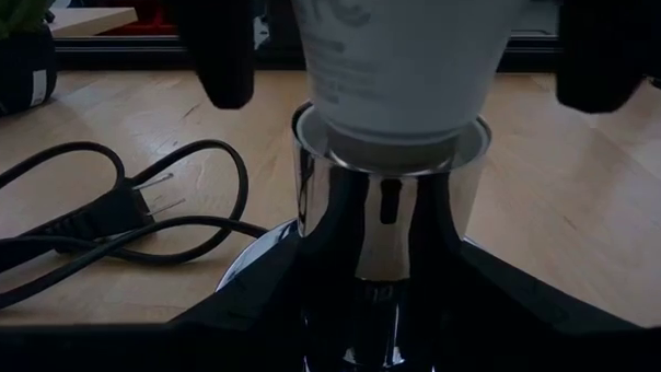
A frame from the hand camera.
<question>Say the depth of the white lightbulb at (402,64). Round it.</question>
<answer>Looks like 5 centimetres.</answer>
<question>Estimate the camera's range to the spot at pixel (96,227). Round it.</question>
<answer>Approximately 16 centimetres.</answer>
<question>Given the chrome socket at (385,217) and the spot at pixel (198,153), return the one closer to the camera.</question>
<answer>The chrome socket at (385,217) is nearer the lens.</answer>
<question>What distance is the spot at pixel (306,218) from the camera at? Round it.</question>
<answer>Roughly 8 centimetres from the viewpoint.</answer>
